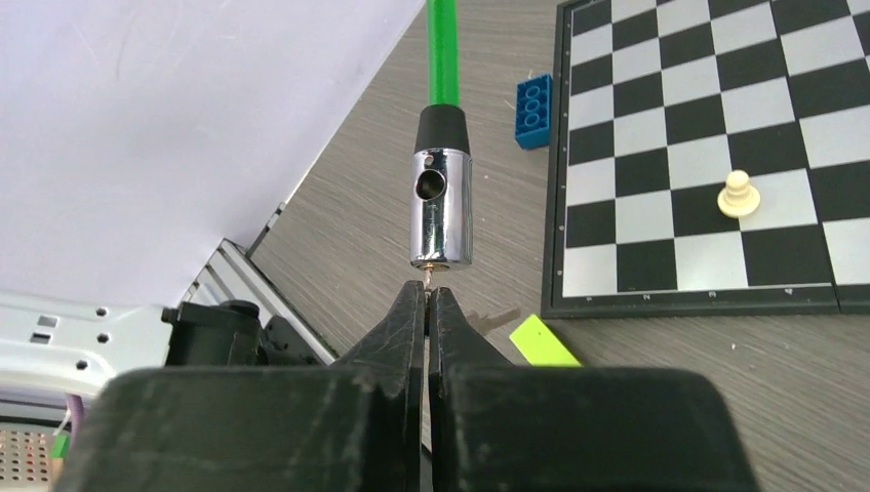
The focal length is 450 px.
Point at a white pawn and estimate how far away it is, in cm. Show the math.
Position in the image: (738, 200)
Edge pixels: (719, 206), (751, 186)
Size in pixels = sqrt((751 - 719)^2 + (206 - 186)^2) = 38 px
True size ≈ 2.1 cm
Depth = focal length * true size / size in pixels = 450 * 2.1 / 38 = 24.9 cm
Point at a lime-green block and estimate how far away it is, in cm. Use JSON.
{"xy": [542, 349], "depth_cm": 29.3}
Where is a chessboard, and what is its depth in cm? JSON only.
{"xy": [708, 87], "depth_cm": 30.9}
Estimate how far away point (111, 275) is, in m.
0.56
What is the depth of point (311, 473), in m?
0.03
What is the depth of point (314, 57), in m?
0.62
